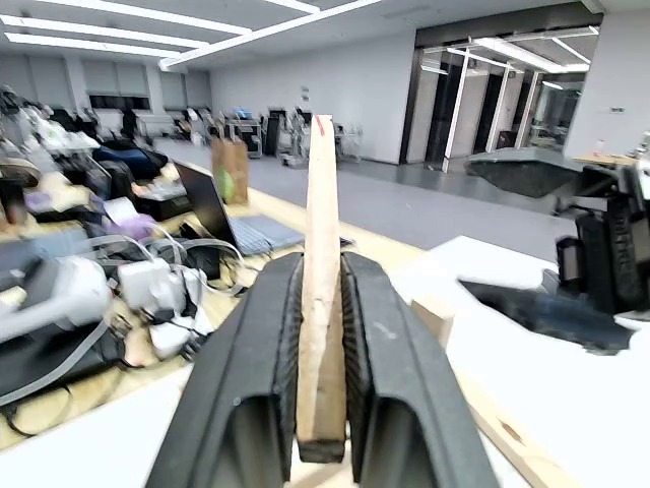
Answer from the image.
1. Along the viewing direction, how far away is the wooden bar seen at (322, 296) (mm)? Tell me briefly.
The camera sees the wooden bar seen at (322, 296) at a depth of 83 millimeters.
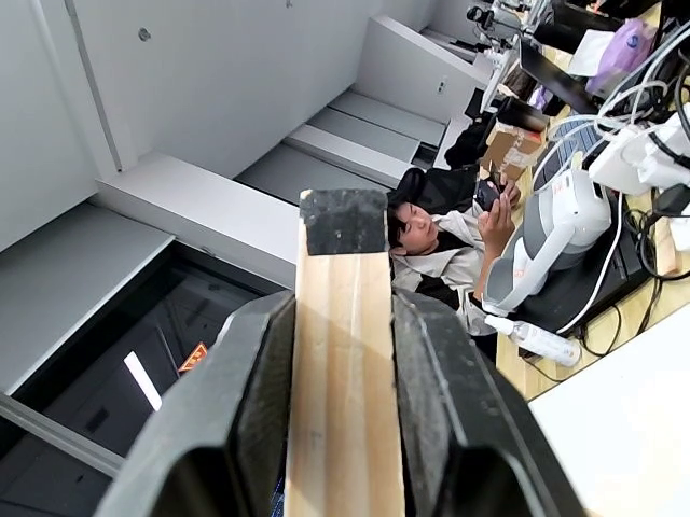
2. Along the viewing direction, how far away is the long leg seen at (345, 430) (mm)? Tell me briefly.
The camera sees the long leg seen at (345, 430) at a depth of 78 millimeters.
